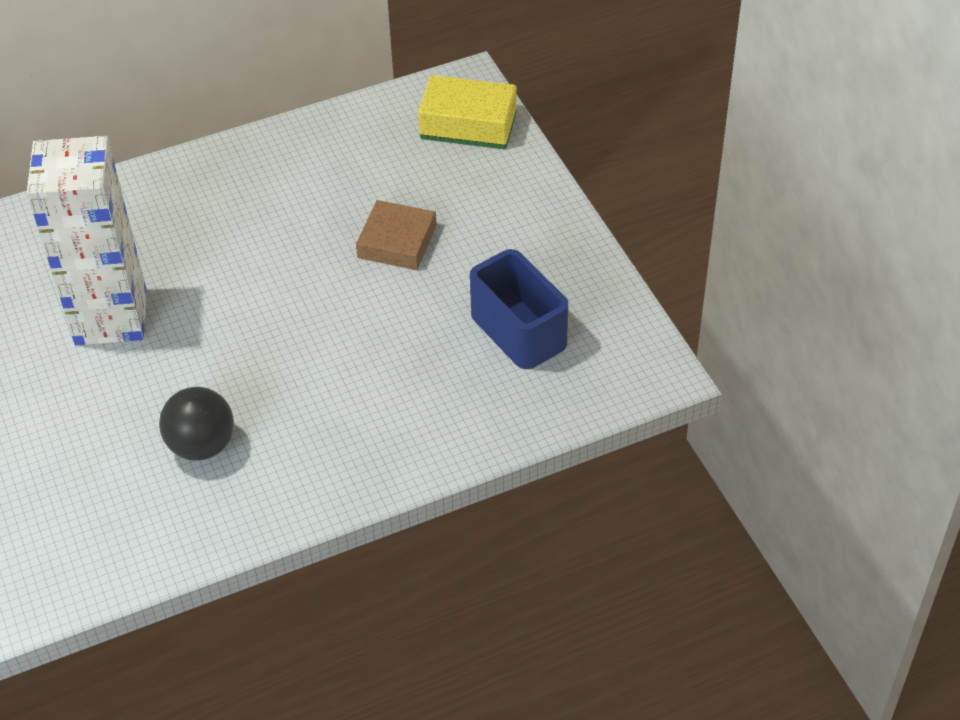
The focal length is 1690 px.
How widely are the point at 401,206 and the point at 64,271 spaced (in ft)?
1.147

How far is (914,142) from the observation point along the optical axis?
5.774ft

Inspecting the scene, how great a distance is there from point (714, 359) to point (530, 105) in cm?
90.9

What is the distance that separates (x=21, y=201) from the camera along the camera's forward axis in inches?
68.93

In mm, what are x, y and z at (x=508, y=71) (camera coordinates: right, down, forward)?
(55, -558, 3263)

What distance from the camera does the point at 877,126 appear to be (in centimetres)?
181.9

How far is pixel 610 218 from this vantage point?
300.5cm

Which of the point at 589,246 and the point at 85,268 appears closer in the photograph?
the point at 85,268

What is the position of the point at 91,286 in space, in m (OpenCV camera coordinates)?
(-0.360, -0.068, 1.562)

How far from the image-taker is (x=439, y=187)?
5.749ft

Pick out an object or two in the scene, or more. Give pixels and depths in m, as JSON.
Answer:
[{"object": "ball", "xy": [196, 423], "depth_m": 1.485}, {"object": "box", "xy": [88, 239], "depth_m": 1.515}]

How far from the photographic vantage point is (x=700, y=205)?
9.913 ft

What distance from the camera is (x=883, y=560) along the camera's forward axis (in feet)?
7.087

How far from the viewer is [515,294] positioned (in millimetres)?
1650

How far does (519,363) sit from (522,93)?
1.710 m

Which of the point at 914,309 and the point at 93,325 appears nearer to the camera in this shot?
the point at 93,325

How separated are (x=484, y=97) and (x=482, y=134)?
1.59 inches

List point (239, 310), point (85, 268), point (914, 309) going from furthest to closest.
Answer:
point (914, 309), point (239, 310), point (85, 268)
